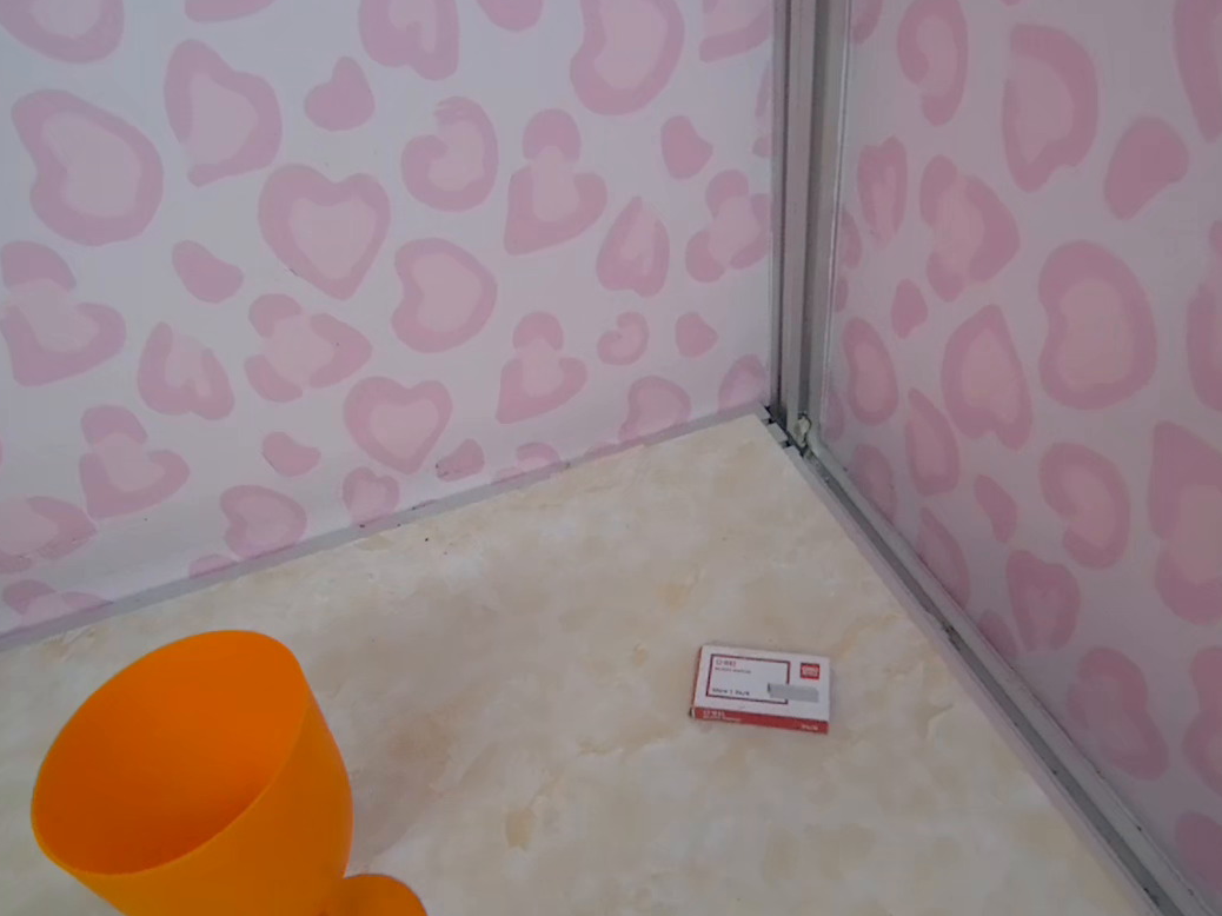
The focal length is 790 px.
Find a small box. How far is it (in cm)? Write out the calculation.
Position in the image: (750, 685)
Opposite edges: (696, 680), (829, 695)
Span in pixels = √((829 − 696)² + (695 − 680)²) = 134 px
True span ≈ 6.9 cm
Depth = focal length × true span ÷ span in pixels = 790 × 6.9 ÷ 134 = 40.7 cm
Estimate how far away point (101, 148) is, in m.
0.417
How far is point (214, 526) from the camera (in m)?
0.563
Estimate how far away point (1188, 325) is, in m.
0.312
